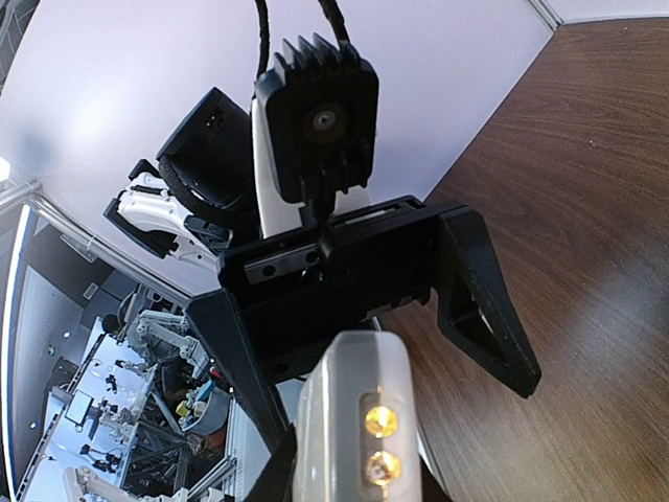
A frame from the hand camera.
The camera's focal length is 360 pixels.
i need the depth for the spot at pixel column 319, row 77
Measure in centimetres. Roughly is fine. roughly 9 centimetres
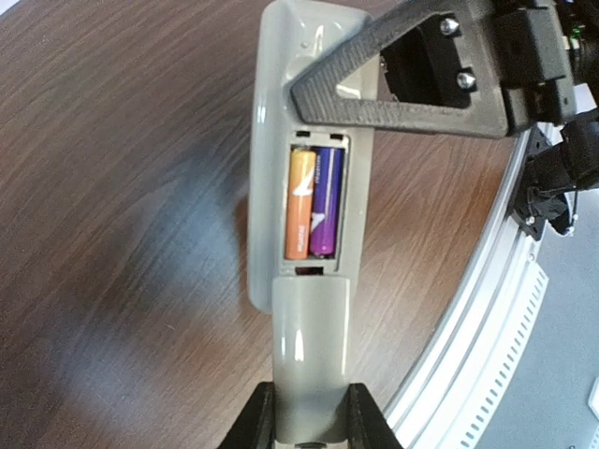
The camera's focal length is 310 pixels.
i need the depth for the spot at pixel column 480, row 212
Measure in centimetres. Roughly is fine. roughly 33 centimetres
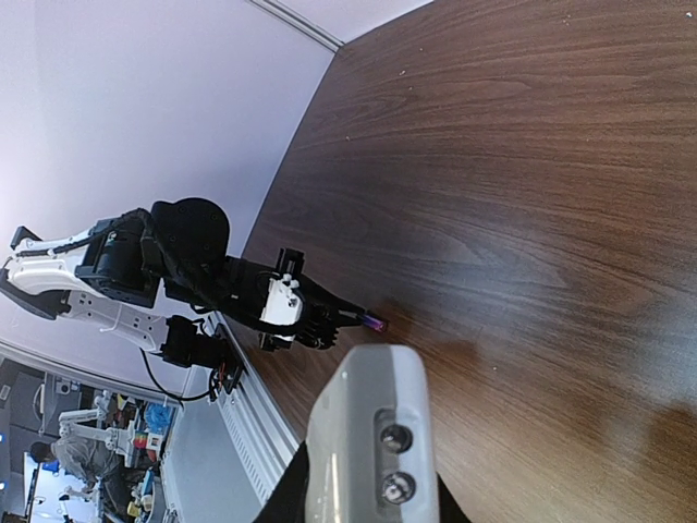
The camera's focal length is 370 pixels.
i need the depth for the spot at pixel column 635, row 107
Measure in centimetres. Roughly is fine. roughly 22 centimetres
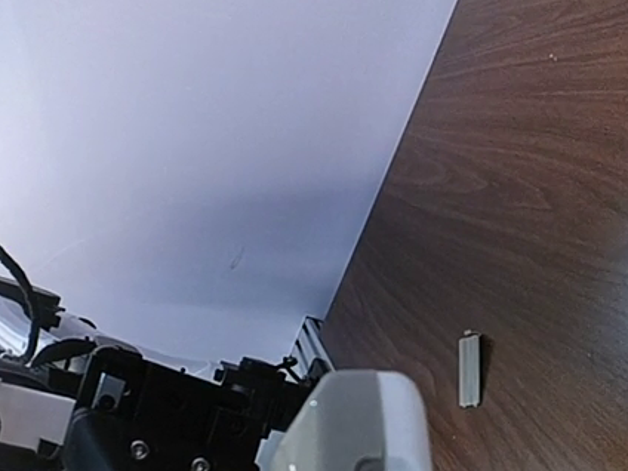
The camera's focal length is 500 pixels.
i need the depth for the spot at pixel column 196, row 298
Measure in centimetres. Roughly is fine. roughly 75 centimetres
